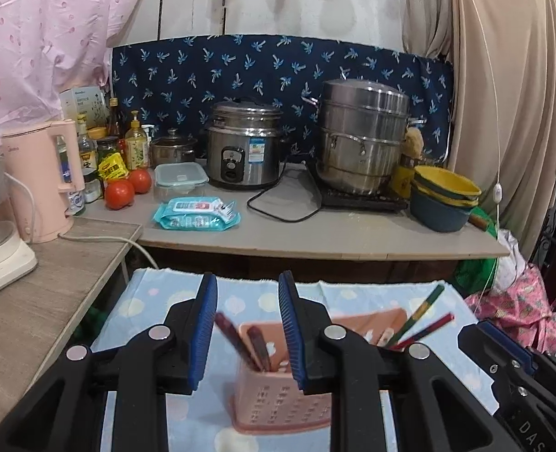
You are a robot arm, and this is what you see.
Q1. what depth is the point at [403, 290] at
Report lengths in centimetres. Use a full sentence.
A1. The distance between the camera and the point at [403, 290] comes out to 55.2 centimetres.

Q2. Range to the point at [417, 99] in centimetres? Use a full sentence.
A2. The point at [417, 99] lies at roughly 97.4 centimetres from the camera.

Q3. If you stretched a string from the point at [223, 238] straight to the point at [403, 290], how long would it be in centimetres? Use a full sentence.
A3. As the crow flies, the point at [223, 238] to the point at [403, 290] is 41.2 centimetres.

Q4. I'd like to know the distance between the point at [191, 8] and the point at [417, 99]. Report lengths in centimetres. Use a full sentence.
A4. Taking depth into account, the point at [191, 8] and the point at [417, 99] are 102.5 centimetres apart.

